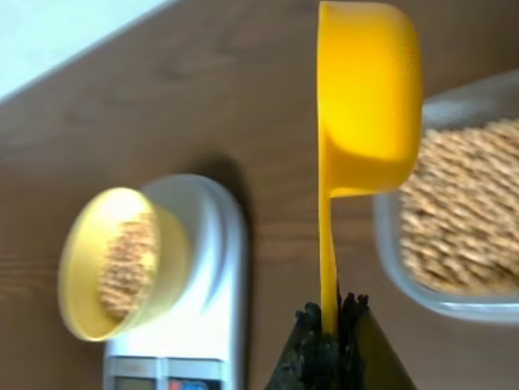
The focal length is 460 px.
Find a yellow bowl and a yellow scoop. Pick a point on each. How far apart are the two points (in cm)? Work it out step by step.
Yellow bowl: pixel (119, 205), depth ≈ 38.7 cm
Yellow scoop: pixel (369, 52), depth ≈ 12.3 cm
Offset in the image plane ≈ 19.3 cm
Depth offset = 38.7 - 12.3 = 26.4 cm
Total distance = √(offset in the image plane² + depth offset²) = √(19.3² + 26.4²) = 32.7 cm
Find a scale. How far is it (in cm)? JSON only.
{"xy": [173, 373], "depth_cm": 37.1}
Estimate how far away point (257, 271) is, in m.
0.379
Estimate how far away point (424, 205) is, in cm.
25.6
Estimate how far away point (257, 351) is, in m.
0.358
